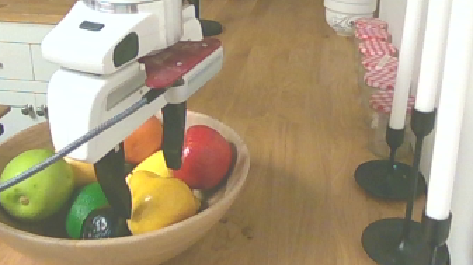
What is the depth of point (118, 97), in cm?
47.3
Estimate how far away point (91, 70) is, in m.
0.426
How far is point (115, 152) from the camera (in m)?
0.496
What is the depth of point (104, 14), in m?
0.455
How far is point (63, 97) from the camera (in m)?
0.435
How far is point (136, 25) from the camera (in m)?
0.450
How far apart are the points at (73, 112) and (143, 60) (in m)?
0.079
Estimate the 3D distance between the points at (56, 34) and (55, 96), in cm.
5.0
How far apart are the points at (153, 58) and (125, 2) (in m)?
0.062
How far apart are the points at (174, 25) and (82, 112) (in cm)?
10.9
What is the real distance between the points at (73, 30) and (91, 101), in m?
0.061
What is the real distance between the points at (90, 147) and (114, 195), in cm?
9.2
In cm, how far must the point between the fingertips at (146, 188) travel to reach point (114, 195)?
5.9
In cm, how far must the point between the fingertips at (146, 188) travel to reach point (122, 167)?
7.6
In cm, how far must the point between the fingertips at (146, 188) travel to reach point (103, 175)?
7.6
